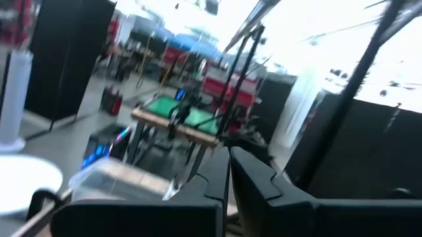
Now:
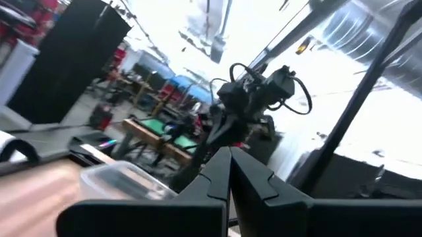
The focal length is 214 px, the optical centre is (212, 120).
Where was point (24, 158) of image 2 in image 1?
[53, 204]
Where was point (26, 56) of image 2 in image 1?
[22, 68]
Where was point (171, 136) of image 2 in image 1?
[180, 118]
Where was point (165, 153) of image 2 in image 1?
[177, 135]
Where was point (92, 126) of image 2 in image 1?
[106, 110]
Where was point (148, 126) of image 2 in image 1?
[156, 110]
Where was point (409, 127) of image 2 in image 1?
out of view
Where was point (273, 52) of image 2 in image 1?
[272, 1]
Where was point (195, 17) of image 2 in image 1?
out of view
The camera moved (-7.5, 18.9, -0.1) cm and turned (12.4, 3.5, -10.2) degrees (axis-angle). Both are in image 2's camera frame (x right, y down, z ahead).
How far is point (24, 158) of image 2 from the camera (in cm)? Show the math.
In image 1: (53, 204)
Lens distortion: small
Without the rotation = (53, 204) rotated by (-12.4, -3.5, 10.2) degrees = (-6, 232)
Disparity in y = 232 - 158 = 74 px
Pixels from centre = 232 - 120 = 112 px
Depth = (focal length * move down - pixels from centre * move ahead) / disparity = (214 * 18.9 - 112 * (-0.1)) / 74 = (4044.6 - (-11.2)) / 74 = 4055.8 / 74 = 54.8 cm
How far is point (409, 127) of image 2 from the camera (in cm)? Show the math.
In image 1: out of view, so can't triangulate
Estimated depth: about 297.9 cm
